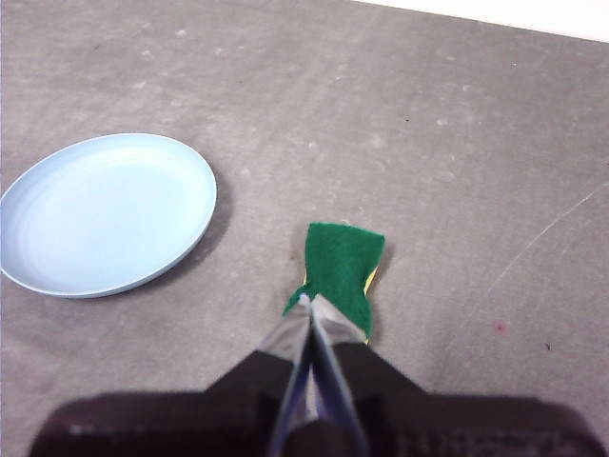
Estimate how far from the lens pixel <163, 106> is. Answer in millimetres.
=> 537 millimetres or so.
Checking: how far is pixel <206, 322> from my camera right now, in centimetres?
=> That's 35.2 centimetres.
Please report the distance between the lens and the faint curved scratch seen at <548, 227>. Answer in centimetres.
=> Looks like 41.4 centimetres.
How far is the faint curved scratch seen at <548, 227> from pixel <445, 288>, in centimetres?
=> approx 13.1 centimetres
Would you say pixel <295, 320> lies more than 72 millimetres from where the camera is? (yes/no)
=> Yes.
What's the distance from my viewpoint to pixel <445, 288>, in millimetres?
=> That's 372 millimetres.
